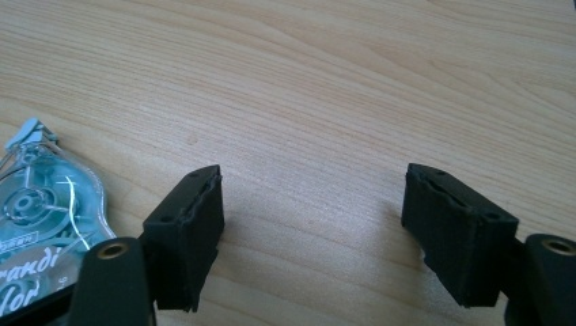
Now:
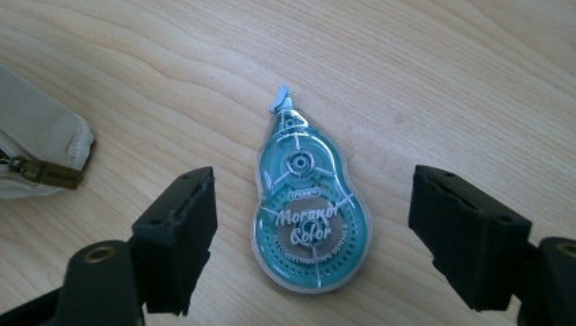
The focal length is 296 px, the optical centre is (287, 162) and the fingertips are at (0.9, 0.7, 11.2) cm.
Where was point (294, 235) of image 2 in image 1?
out of view
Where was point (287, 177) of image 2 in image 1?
[1, 226]
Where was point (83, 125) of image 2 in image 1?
out of view
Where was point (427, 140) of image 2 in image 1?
[225, 157]
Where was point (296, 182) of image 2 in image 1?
[16, 231]
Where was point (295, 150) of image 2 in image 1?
[21, 188]
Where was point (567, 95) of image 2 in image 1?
[376, 90]
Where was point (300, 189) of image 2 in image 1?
[10, 238]
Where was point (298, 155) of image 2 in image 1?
[22, 194]
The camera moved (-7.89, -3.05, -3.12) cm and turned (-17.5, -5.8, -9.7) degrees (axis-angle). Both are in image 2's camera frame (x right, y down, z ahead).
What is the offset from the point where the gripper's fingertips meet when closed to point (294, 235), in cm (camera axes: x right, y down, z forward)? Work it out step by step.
Match in image 1: out of view, so can't triangulate
Depth by eye ~ 12.4 cm
Right of the camera = (x - centre x) * depth / focal length = (294 - 287) * 12.4 / 296 = 0.3 cm
Down from the camera = (y - centre y) * depth / focal length = (235 - 162) * 12.4 / 296 = 3.1 cm
From the fingertips = (right, down, depth) - fingertips = (0.3, 3.1, 12.4) - (0.9, 0.7, 11.2) = (-0.6, 2.4, 1.2) cm
Between the fingers? no
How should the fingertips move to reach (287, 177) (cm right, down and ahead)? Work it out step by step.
Match in image 1: (1, 226)
Lens distortion: small
With the camera's turn undone = (1, 226) rotated by (17.5, 5.8, 9.7) degrees = (54, 91)
Disparity in x = 54 - 287 = -233 px
Pixels from centre = 54 - 287 = -233 px
Depth = (focal length * move right - pixels from centre * move ahead) / disparity = (296 * (-7.89) - (-233) * (-3.12)) / (-233) = (-2335.44 - 726.96) / (-233) = -3062.4 / (-233) = 13.1 cm
Right of the camera = (x - centre x) * depth / focal length = (287 - 287) * 13.1 / 296 = 0.0 cm
Down from the camera = (y - centre y) * depth / focal length = (177 - 162) * 13.1 / 296 = 0.7 cm
From the fingertips = (right, down, depth) - fingertips = (0.0, 0.7, 13.1) - (0.9, 0.7, 11.2) = (-0.9, 0.0, 1.9) cm
Between the fingers? no
